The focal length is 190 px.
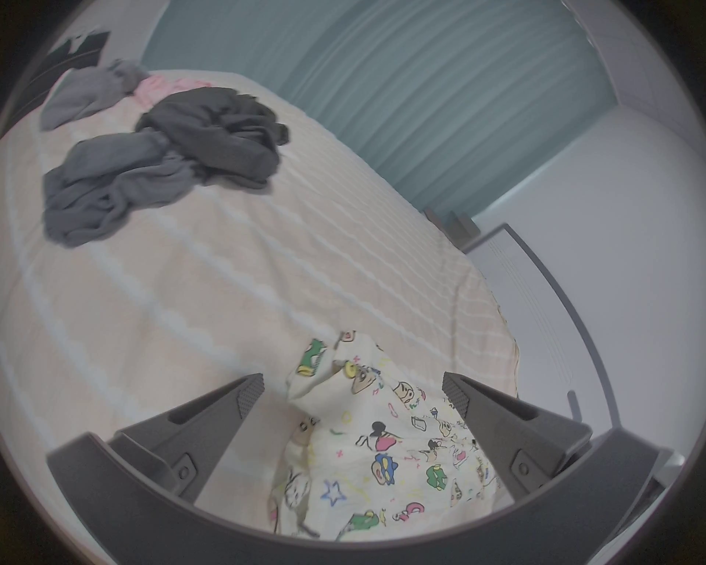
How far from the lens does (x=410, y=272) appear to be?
1.666 ft

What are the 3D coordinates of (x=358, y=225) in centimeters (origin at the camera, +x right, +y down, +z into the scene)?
(1.5, -13.7, 44.9)

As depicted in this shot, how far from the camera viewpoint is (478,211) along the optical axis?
148.1 centimetres

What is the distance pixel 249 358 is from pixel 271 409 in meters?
0.050

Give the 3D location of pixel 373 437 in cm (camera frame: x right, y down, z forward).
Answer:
(1.9, 14.4, 14.7)

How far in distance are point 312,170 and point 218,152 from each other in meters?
0.316

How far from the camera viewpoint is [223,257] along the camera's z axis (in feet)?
0.610

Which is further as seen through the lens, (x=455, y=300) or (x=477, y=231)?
(x=477, y=231)

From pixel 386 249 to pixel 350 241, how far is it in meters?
0.135

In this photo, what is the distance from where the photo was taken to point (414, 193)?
1.439m

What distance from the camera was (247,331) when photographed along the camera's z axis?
0.167 m

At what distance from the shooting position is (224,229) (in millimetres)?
203

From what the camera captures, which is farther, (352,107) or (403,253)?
(352,107)

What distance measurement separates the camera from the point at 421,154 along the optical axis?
3.916 feet

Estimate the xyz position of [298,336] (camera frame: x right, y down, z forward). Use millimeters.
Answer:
(-59, 59, 200)

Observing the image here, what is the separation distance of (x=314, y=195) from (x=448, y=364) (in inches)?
18.95

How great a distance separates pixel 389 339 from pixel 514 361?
0.661 meters

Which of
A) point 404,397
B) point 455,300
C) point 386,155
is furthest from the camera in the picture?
point 386,155

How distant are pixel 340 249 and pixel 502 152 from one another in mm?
1689

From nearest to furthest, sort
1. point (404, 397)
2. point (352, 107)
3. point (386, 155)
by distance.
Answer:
point (404, 397), point (352, 107), point (386, 155)

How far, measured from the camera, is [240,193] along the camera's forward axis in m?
0.250

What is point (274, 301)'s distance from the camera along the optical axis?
0.667 feet
